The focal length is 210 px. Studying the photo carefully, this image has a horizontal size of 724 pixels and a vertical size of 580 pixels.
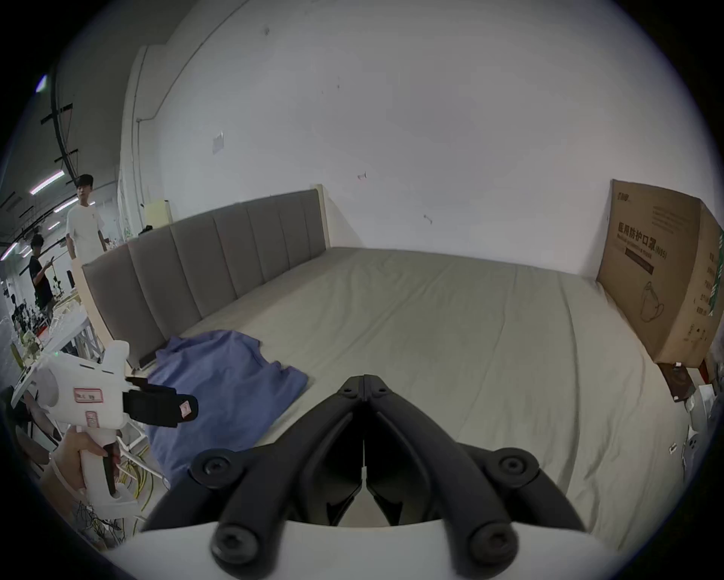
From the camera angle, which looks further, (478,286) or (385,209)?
(385,209)

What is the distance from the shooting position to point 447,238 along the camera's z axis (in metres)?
0.95

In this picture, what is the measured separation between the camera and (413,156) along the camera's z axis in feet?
2.76

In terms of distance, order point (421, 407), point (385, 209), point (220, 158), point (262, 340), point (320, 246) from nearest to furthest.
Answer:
point (421, 407), point (262, 340), point (385, 209), point (320, 246), point (220, 158)

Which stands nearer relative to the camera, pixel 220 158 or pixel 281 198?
pixel 281 198

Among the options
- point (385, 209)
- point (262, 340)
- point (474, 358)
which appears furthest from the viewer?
point (385, 209)

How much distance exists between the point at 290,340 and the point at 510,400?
49.5 cm

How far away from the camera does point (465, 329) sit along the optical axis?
18.82 inches

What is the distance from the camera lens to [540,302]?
0.53 meters

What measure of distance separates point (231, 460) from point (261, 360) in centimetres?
45.2

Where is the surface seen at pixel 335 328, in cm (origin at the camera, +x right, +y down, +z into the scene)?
(-6.8, 9.6, 53.4)

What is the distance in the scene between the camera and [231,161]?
1341mm

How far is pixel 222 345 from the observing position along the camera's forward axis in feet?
1.60

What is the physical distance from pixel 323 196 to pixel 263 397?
3.566 ft

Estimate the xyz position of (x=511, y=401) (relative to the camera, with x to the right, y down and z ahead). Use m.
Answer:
(0.262, 0.194, 0.283)

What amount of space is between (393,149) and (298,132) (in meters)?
0.61

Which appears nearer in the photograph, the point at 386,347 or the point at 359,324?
the point at 386,347

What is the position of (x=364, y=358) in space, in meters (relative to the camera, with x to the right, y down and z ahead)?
(0.005, 0.142, 0.431)

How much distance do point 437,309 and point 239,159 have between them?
174.2 cm

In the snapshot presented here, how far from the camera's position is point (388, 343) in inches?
18.40

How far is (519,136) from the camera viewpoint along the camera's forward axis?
0.58 m

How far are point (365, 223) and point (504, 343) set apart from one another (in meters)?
0.90

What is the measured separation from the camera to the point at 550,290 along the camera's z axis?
0.58m
